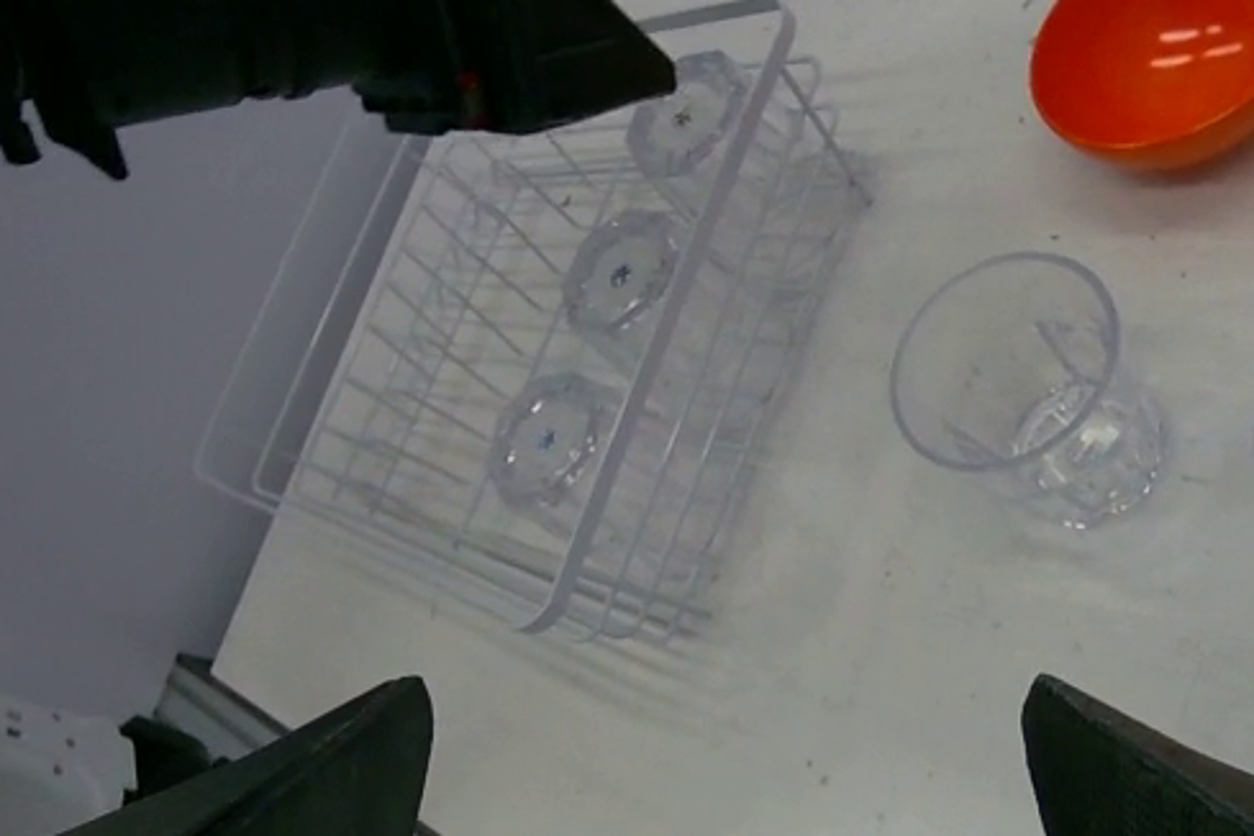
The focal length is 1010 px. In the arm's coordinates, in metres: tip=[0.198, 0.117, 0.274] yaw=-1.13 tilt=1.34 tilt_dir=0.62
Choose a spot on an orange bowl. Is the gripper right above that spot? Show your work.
Orange bowl: at (1180, 39)
Where the gripper would land: (1207, 819)
Error right in the image ≈ 0.050 m, after correcting for the viewing angle (in raw pixels, the point is left of the landing spot)
Error up in the image ≈ 0.308 m
Image right, in the arm's axes = (cos(yaw), sin(yaw)) = (cos(-1.13), sin(-1.13)) = (0.427, -0.904)
Image up, in the arm's axes = (-sin(yaw), cos(yaw)) = (0.904, 0.427)
Move = error right × image right + error up × image up = 0.050 × (0.427, -0.904) + 0.308 × (0.904, 0.427) = (0.300, 0.086) m
Target = tip + move = (0.198, 0.117) + (0.300, 0.086) = (0.498, 0.203) m
Length of the move = √(0.300² + 0.086²) = 0.312 m
Lined up (within 0.02 m)? 0.312 ≥ 0.02, so no
